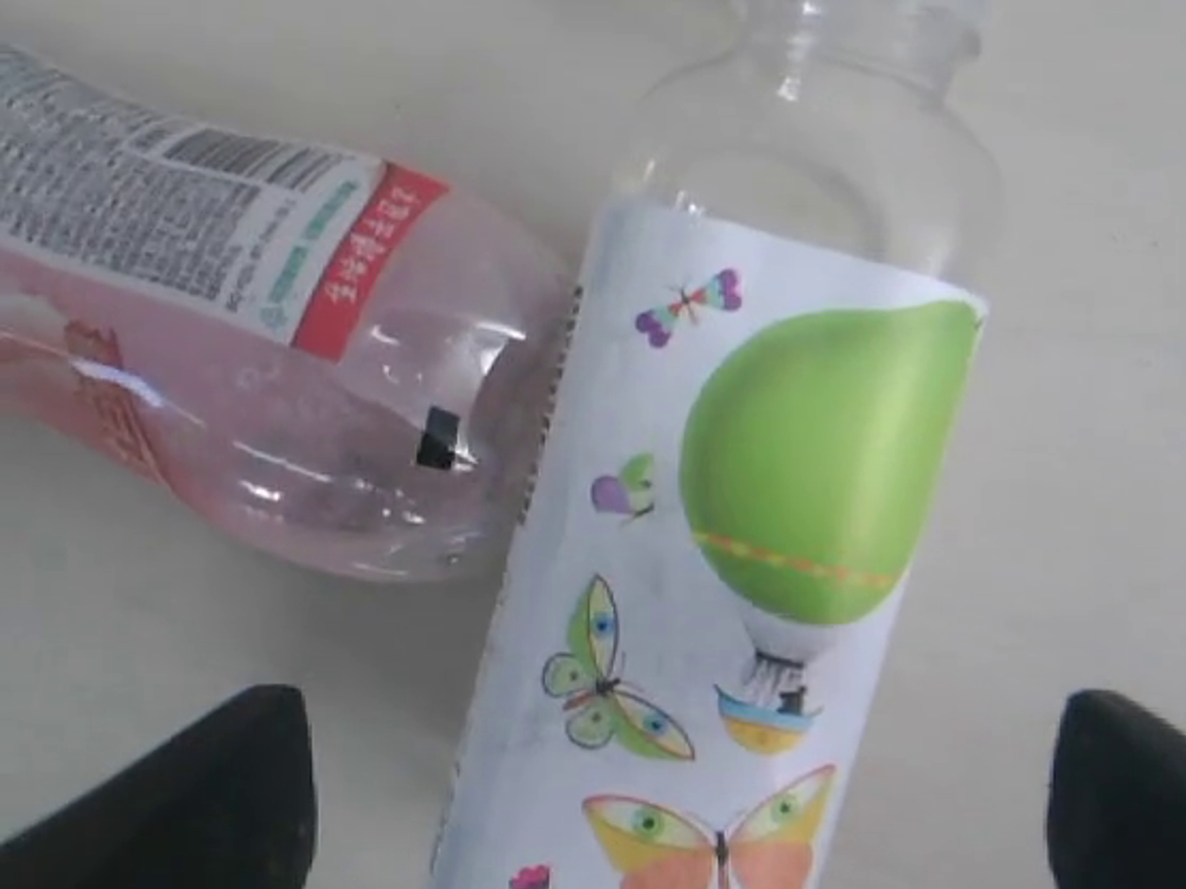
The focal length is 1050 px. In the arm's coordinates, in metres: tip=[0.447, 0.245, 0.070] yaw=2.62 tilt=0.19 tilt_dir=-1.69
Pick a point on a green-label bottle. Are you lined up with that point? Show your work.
Green-label bottle: pixel (738, 620)
Spot straight below the gripper: (705, 669)
Gap right in the image ≈ 0.004 m
Gap up in the image ≈ 0.007 m
Image right, in the arm's axes = (cos(yaw), sin(yaw)) = (cos(2.62), sin(2.62)) = (-0.867, 0.498)
Image up, in the arm's axes = (-sin(yaw), cos(yaw)) = (-0.498, -0.867)
Move = gap right * image right + gap up * image up = 0.004 * (-0.867, 0.498) + 0.007 * (-0.498, -0.867) = (-0.007, -0.004) m
New position = tip + move = (0.447, 0.245) + (-0.007, -0.004) = (0.440, 0.241) m
Distance to move = sqrt((-0.007)^2 + (-0.004)^2) = 0.008 m
Lined up (within 0.02 m)? 0.008 < 0.02, so yes
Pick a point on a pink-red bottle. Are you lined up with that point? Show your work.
Pink-red bottle: pixel (257, 366)
Spot straight below the gripper: (705, 669)
Gap right in the image ≈ -0.066 m
Gap up in the image ≈ 0.041 m
Image right, in the arm's axes = (cos(yaw), sin(yaw)) = (cos(2.62), sin(2.62)) = (-0.867, 0.498)
Image up, in the arm's axes = (-sin(yaw), cos(yaw)) = (-0.498, -0.867)
Move = gap right * image right + gap up * image up = -0.066 * (-0.867, 0.498) + 0.041 * (-0.498, -0.867) = (0.037, -0.068) m
New position = tip + move = (0.447, 0.245) + (0.037, -0.068) = (0.484, 0.177) m
Distance to move = sqrt(0.037^2 + (-0.068)^2) = 0.077 m
Lined up (within 0.02 m)? 0.077 >= 0.02, so no
